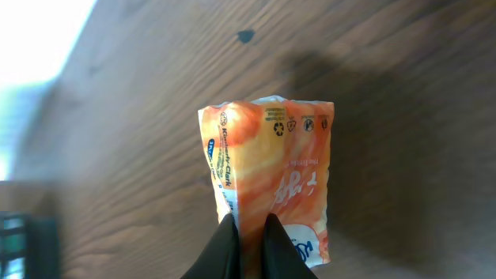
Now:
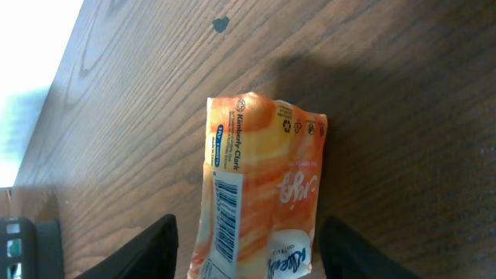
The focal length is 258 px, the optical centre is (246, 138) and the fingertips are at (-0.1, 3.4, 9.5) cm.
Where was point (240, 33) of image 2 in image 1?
[267, 46]
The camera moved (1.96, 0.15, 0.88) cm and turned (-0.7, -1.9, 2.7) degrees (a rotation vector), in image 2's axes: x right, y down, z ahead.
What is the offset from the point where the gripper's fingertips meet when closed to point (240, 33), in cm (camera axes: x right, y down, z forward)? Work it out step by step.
Match in image 1: (267, 46)
Lens distortion: small
Without the rotation = (267, 46) rotated by (0.7, 1.9, -2.7) degrees = (271, 41)
Shift in x = 271 - 240 = 31 px
Pixels from centre = 271 - 246 = 25 px
Depth = (focal length * move right - pixels from centre * move ahead) / shift = (258 * 1.96 - 25 * 0.88) / 31 = (505.68 - 22) / 31 = 483.68 / 31 = 15.6 cm
Right of the camera = (x - centre x) * depth / focal length = (240 - 246) * 15.6 / 258 = -0.4 cm
Down from the camera = (y - centre y) * depth / focal length = (33 - 138) * 15.6 / 258 = -6.3 cm
Offset = (right, down, depth) - fingertips = (-0.4, -6.3, 15.6) - (-0.1, 3.4, 9.5) = (-0.3, -9.7, 6.1) cm
Between the fingers? no
